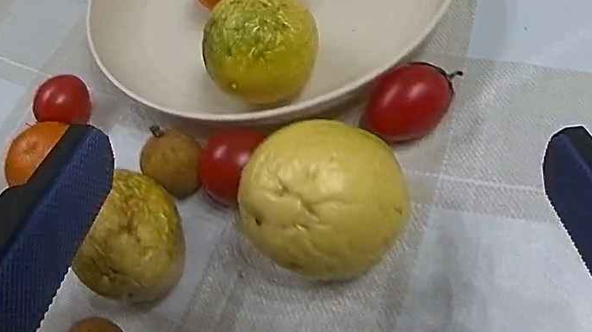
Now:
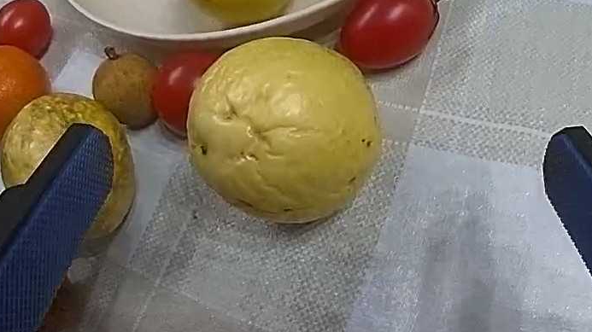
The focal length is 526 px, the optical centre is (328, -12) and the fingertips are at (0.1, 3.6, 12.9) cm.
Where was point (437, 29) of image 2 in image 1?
[452, 102]
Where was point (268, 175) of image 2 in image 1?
[318, 242]
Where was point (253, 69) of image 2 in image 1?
[300, 152]
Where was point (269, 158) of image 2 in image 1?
[318, 228]
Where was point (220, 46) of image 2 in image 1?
[260, 127]
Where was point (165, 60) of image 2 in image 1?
[209, 139]
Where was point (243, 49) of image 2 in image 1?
[287, 132]
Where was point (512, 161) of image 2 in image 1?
[523, 217]
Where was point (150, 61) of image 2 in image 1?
[195, 139]
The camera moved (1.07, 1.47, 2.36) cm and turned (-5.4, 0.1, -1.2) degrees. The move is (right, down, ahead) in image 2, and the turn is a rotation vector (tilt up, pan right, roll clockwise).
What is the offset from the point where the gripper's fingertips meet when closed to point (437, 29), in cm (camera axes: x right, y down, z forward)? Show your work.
In image 1: (452, 102)
Lens distortion: too large to triangulate
Depth ≈ 21.9 cm
Right of the camera = (x - centre x) · depth / focal length = (437 - 328) · 21.9 / 526 = 4.5 cm
Down from the camera = (y - centre y) · depth / focal length = (29 - (-12)) · 21.9 / 526 = 1.7 cm
Offset = (right, down, depth) - fingertips = (4.5, 1.7, 21.9) - (0.1, 3.6, 12.9) = (4.4, -1.9, 9.0) cm
Between the fingers? no
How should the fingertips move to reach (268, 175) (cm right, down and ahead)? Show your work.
In image 1: (318, 242)
Lens distortion: significant, but it mostly cancels in the depth
Corrected for the turn = (318, 242) rotated by (5.4, -0.1, 1.2) degrees = (313, 183)
Shift in x = 313 - 268 = 45 px
Pixels from centre = 313 - 328 = -15 px
Depth = (focal length · move right - pixels from centre · move ahead) / shift = (526 · 1.07 - (-15) · 2.36) / 45 = (562.82 - (-35.4)) / 45 = 598.22 / 45 = 13.3 cm
Right of the camera ≈ -1.6 cm
Down from the camera ≈ 5.0 cm
Offset = (right, down, depth) - fingertips = (-1.6, 5.0, 13.3) - (0.1, 3.6, 12.9) = (-1.7, 1.4, 0.4) cm
Between the fingers? maybe
